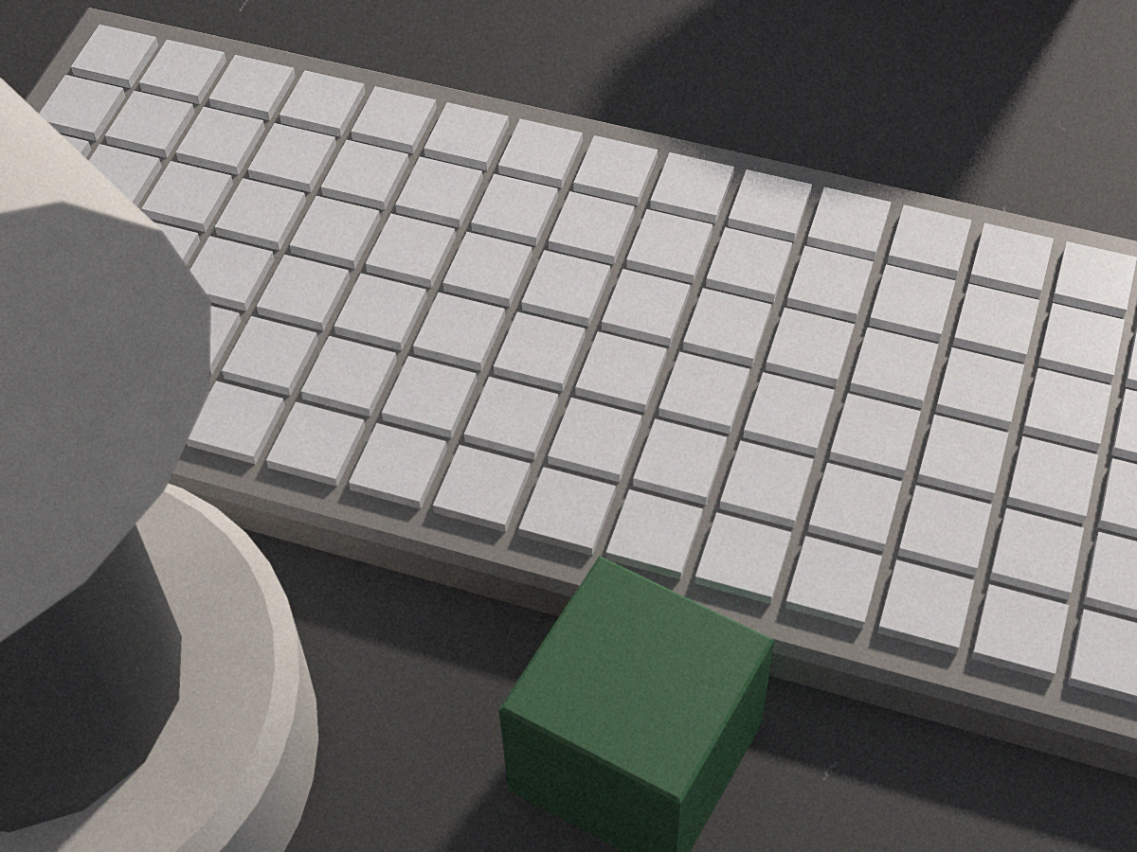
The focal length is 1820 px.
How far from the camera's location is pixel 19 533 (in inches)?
9.49

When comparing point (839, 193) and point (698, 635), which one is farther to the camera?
point (839, 193)

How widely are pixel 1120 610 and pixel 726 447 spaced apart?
0.087m

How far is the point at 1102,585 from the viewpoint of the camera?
0.367 metres

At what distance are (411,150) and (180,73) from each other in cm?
6.4

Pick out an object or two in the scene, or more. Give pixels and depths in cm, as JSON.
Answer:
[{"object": "keyboard", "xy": [647, 374], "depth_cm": 39.9}]

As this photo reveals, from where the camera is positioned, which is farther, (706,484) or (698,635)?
(706,484)

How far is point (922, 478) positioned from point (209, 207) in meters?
0.177

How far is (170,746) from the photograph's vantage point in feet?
1.085

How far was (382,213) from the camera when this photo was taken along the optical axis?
0.431 m

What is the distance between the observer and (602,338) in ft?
1.329

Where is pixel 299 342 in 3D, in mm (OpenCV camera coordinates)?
(-60, -19, 406)

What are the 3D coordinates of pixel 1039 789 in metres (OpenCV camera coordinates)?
(0.093, 0.072, 0.360)

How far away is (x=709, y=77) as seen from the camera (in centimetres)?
47.5

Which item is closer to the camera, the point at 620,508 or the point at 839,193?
the point at 620,508

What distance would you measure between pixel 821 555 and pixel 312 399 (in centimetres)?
11.6

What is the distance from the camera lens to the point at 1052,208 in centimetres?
44.7

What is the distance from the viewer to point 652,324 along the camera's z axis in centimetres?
40.7
